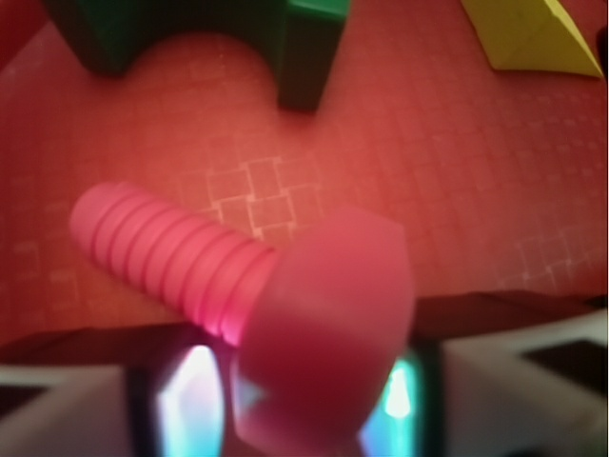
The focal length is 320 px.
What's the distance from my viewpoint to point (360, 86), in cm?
8.2

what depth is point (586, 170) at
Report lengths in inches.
3.4

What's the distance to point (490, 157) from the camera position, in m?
0.082

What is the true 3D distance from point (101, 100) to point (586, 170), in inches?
5.4

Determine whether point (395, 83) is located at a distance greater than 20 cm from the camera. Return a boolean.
False

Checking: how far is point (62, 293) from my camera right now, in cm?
6.5

